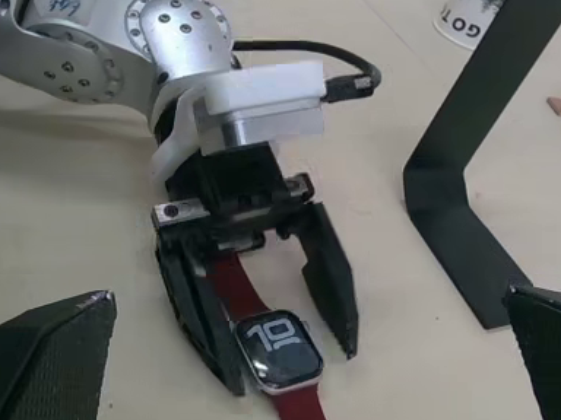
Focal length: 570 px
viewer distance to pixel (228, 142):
234 mm
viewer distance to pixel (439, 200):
379 mm
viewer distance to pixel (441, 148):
363 mm
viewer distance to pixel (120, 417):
215 mm
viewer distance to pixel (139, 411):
219 mm
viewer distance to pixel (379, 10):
600 mm
